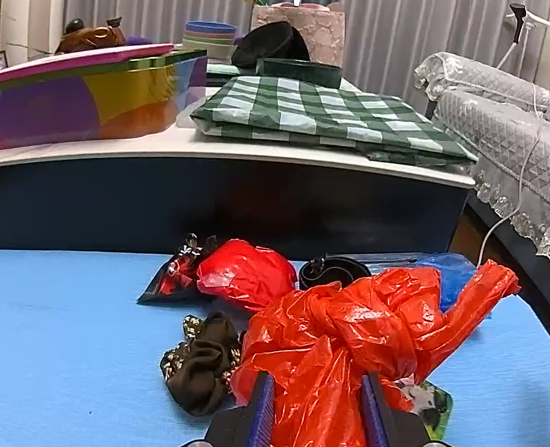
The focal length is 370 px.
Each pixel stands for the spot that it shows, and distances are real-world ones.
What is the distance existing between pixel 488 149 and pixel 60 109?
118.8 cm

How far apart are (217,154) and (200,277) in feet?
0.331

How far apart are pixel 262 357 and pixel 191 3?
214.9 centimetres

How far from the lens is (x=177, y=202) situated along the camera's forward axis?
1.028 ft

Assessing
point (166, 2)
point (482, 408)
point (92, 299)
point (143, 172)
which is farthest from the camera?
point (166, 2)

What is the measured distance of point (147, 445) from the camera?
17.3 centimetres

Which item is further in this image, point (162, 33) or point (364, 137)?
point (162, 33)

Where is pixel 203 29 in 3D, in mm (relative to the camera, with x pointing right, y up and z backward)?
(-165, 433, -724)

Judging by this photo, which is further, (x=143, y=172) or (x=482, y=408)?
(x=143, y=172)

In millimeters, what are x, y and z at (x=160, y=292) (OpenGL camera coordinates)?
(-93, -52, -283)

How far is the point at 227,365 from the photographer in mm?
197

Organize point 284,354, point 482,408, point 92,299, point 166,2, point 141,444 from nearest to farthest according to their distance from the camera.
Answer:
1. point 284,354
2. point 141,444
3. point 482,408
4. point 92,299
5. point 166,2

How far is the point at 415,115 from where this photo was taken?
1.383 ft

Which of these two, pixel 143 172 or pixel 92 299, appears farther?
pixel 143 172

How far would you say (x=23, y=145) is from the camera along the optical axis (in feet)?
1.044

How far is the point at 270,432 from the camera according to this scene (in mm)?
98

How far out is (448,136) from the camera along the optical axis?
1.122 ft

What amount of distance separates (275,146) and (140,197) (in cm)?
12.5

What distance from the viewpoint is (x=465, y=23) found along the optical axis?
1775mm

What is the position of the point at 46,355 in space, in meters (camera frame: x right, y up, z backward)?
(-0.170, -0.086, -0.219)

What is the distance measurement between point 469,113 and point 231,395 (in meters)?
1.355

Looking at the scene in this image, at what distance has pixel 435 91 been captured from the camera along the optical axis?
4.863 feet

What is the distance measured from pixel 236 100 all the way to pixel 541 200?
2.755 ft
